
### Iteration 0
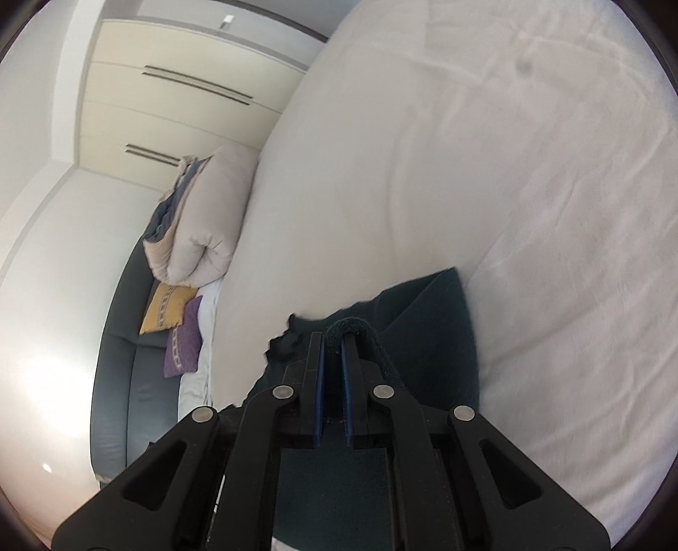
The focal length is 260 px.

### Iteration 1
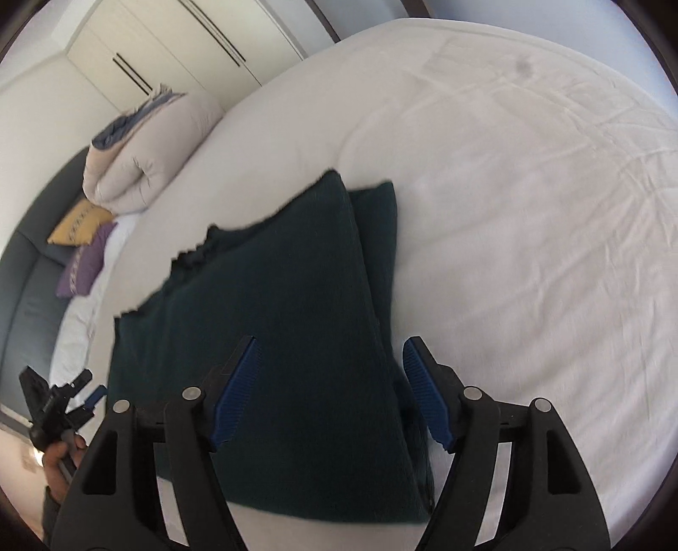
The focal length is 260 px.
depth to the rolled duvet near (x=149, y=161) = 81.4 centimetres
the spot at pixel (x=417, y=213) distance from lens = 26.4 centimetres
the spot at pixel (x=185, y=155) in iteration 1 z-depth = 100.0 centimetres
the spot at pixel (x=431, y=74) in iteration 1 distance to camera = 41.9 centimetres
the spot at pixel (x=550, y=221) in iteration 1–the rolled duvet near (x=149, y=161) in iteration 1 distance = 122.1 centimetres
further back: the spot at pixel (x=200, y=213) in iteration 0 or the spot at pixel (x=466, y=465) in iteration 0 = The spot at pixel (x=200, y=213) in iteration 0
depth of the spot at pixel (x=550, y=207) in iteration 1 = 18.7 centimetres
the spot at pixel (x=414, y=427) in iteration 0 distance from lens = 6.4 centimetres
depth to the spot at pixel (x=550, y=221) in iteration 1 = 18.2 centimetres
